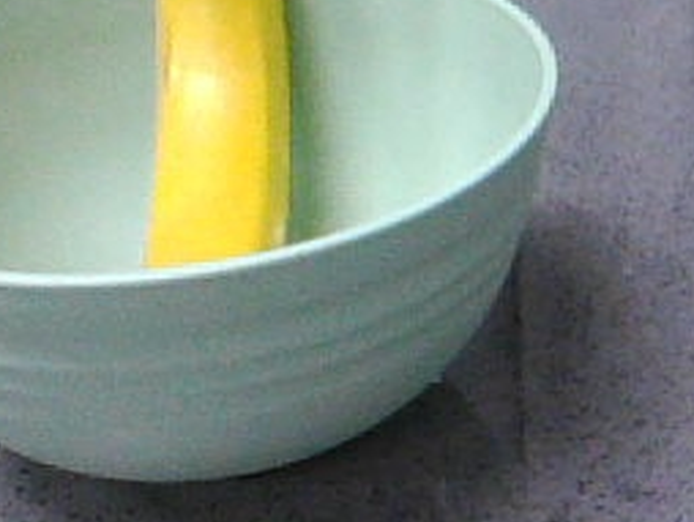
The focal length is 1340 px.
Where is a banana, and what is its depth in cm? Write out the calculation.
Position in the image: (222, 184)
Opposite edges: (156, 5), (282, 4)
Apparent span = sqrt((282 - 156)^2 + (5 - 4)^2) = 126 px
Actual span ≈ 3.7 cm
Depth = focal length * actual span / apparent span = 1340 * 3.7 / 126 = 39.3 cm
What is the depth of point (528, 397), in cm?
38.6
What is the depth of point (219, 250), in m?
0.373
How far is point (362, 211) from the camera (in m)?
0.439
